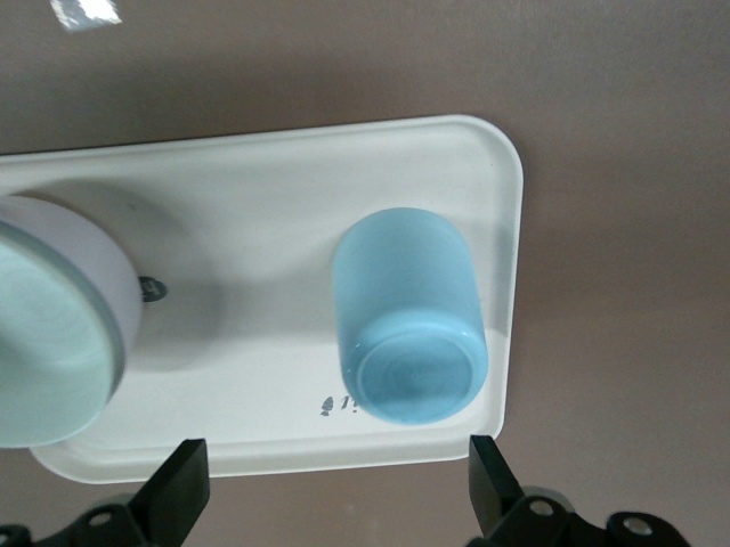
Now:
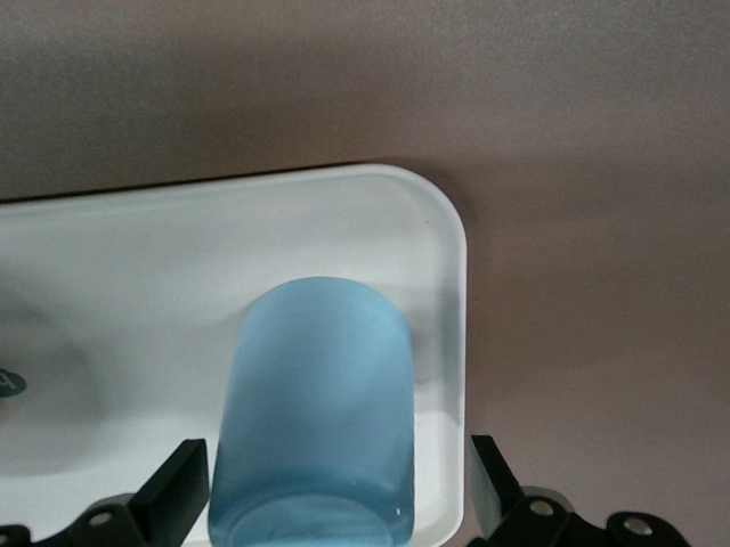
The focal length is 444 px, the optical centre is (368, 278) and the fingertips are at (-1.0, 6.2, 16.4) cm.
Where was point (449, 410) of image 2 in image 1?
[499, 327]
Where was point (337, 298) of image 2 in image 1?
[420, 220]
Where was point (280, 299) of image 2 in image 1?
[375, 221]
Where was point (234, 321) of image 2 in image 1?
[332, 244]
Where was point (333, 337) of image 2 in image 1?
[421, 245]
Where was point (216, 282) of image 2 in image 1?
[323, 210]
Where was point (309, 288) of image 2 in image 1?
[398, 214]
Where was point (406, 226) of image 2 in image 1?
[476, 167]
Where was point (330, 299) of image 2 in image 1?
[415, 220]
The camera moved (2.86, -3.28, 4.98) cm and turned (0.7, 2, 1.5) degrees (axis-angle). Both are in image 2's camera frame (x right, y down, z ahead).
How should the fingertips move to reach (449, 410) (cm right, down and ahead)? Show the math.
Match in image 1: (499, 327)
Lens distortion: small
With the camera's turn undone = (499, 327) rotated by (-0.7, -2, -1.5) degrees = (484, 329)
Parallax in y = 329 - 410 = -81 px
Pixels from centre = 329 - 278 = 51 px
Depth = (focal length · move down - pixels from centre · move ahead) / parallax = (444 · (-3.28) - 51 · 4.98) / (-81) = (-1456.32 - 253.98) / (-81) = -1710.3 / (-81) = 21.1 cm
Right of the camera = (x - centre x) · depth / focal length = (449 - 368) · 21.1 / 444 = 3.8 cm
Down from the camera = (y - centre y) · depth / focal length = (410 - 278) · 21.1 / 444 = 6.3 cm
Offset = (right, down, depth) - fingertips = (3.8, 6.3, 21.1) - (-1.0, 6.2, 16.4) = (4.8, 0.1, 4.7) cm
Between the fingers? no
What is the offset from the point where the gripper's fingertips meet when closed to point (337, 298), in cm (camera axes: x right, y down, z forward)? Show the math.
Match in image 1: (420, 220)
Lens distortion: small
With the camera's turn undone = (420, 220) rotated by (-0.7, -2, -1.5) degrees = (403, 225)
Parallax in y = 225 - 298 = -73 px
Pixels from centre = 225 - 278 = -53 px
Depth = (focal length · move down - pixels from centre · move ahead) / parallax = (444 · (-3.28) - (-53) · 4.98) / (-73) = (-1456.32 - (-263.94)) / (-73) = -1192.38 / (-73) = 16.3 cm
Right of the camera = (x - centre x) · depth / focal length = (337 - 368) · 16.3 / 444 = -1.1 cm
Down from the camera = (y - centre y) · depth / focal length = (298 - 278) · 16.3 / 444 = 0.7 cm
Offset = (right, down, depth) - fingertips = (-1.1, 0.7, 16.3) - (-1.0, 6.2, 16.4) = (-0.1, -5.5, -0.1) cm
Between the fingers? no
